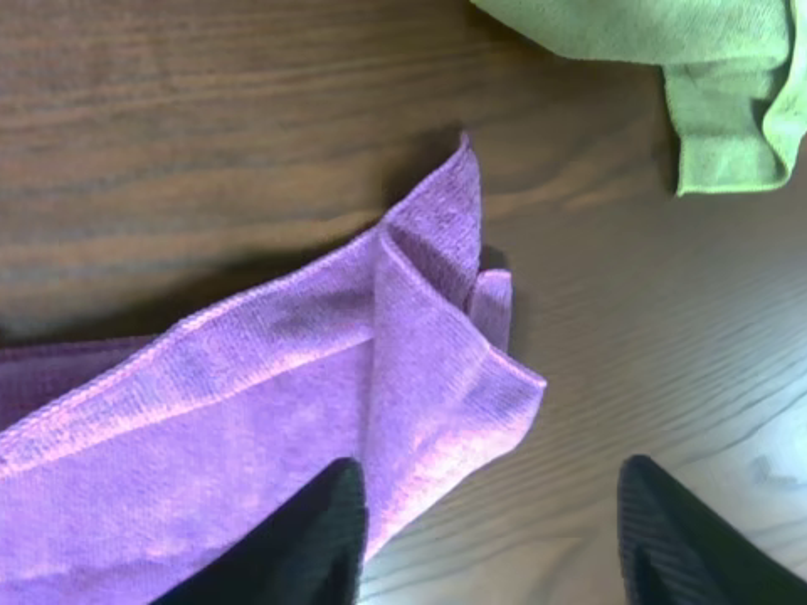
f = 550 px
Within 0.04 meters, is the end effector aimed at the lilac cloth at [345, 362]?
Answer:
No
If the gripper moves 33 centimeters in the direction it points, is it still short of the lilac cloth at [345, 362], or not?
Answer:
No
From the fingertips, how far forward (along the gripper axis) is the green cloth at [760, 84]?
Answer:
About 24.7 centimeters.
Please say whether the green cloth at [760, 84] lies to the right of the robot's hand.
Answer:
Yes
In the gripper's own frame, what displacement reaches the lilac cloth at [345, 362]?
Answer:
Left 6.2 centimeters, down 5.4 centimeters and forward 13.6 centimeters.
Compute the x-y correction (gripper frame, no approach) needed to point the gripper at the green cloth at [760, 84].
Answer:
Right 14.9 centimeters and up 5.5 centimeters.
